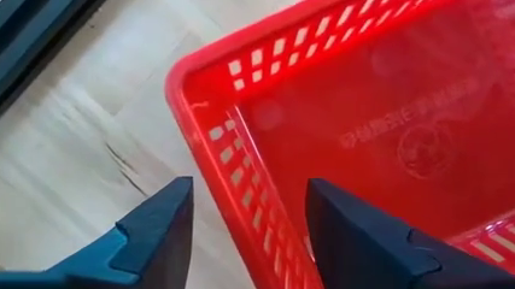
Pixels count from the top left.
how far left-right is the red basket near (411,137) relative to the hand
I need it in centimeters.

Estimate: 6.3 centimeters to the right.

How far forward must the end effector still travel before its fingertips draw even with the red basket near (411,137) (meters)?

0.043 meters from the fingertips.

